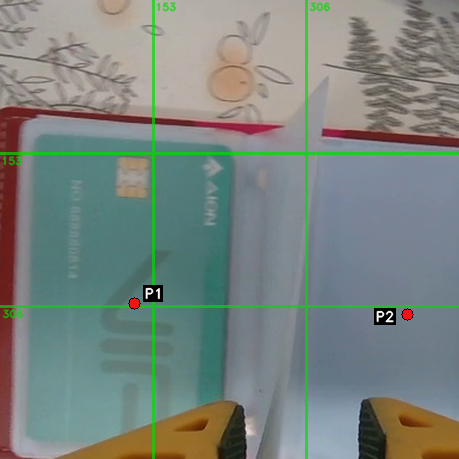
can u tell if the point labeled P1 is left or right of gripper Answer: left
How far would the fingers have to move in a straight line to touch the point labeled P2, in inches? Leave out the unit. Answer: 2.3
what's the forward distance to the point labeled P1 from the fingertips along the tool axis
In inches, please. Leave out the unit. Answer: 1.6
